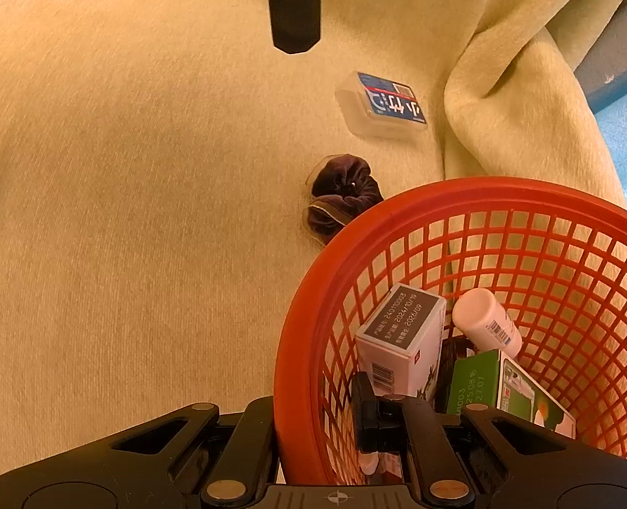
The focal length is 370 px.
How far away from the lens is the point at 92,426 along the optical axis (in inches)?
6.30

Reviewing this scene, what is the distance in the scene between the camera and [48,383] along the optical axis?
15.6 centimetres

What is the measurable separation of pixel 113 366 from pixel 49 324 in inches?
1.78

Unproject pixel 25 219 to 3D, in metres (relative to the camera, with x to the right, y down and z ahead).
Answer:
(-0.171, -0.030, 0.176)

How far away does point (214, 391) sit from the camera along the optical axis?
20.1cm

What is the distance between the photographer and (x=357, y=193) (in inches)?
10.31

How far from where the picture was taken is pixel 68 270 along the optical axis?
0.183 m

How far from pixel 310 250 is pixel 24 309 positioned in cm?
19.0

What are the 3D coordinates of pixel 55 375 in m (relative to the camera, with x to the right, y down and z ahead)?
(-0.140, 0.060, 0.159)

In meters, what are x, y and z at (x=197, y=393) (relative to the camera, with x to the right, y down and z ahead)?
(-0.067, 0.079, 0.196)

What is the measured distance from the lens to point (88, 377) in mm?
169

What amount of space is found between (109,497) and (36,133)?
242 millimetres

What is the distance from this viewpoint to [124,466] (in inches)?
2.30

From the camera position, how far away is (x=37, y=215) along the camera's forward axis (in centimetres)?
18.1

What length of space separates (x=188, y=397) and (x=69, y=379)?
71 mm

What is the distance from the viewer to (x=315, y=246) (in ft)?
0.868

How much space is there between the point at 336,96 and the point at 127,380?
28.6 centimetres
